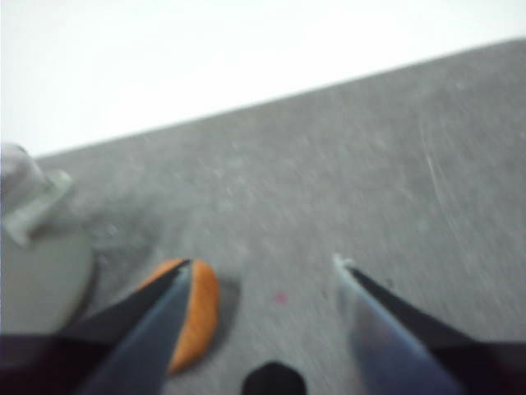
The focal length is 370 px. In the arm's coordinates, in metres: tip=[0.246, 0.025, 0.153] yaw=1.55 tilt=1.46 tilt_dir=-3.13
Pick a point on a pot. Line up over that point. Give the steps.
Pot: at (36, 255)
Spot straight below the gripper: below the image
Error right in the image ≈ -0.205 m
Error up in the image ≈ 0.137 m
Image right, in the arm's axes = (cos(yaw), sin(yaw)) = (cos(1.55), sin(1.55)) = (0.021, 1.000)
Image up, in the arm's axes = (-sin(yaw), cos(yaw)) = (-1.000, 0.021)
Move = error right · image right + error up · image up = -0.205 · (0.021, 1.000) + 0.137 · (-1.000, 0.021) = (-0.141, -0.202) m
Target = tip + move = (0.246, 0.025) + (-0.141, -0.202) = (0.105, -0.177) m
Distance to move = √((-0.141)² + (-0.202)²) = 0.246 m
Already lined up (within 0.02 m)? 0.246 ≥ 0.02, so no
